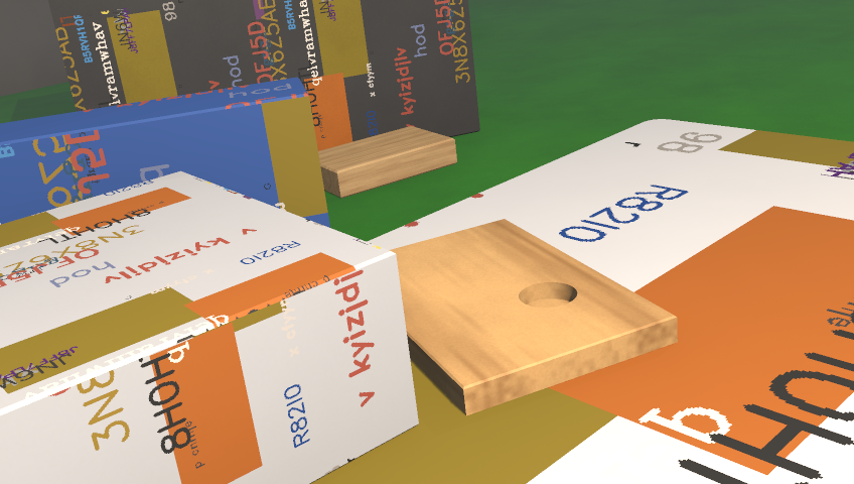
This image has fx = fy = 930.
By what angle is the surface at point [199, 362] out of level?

90 degrees.

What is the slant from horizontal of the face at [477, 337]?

0 degrees.

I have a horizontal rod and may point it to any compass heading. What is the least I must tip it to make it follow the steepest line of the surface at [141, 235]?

0 degrees.

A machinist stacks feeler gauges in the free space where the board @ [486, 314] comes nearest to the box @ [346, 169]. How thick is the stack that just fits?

9cm.

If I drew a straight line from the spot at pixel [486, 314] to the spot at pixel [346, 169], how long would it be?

16cm.

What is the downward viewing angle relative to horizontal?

22 degrees.

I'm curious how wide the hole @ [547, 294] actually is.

2cm.

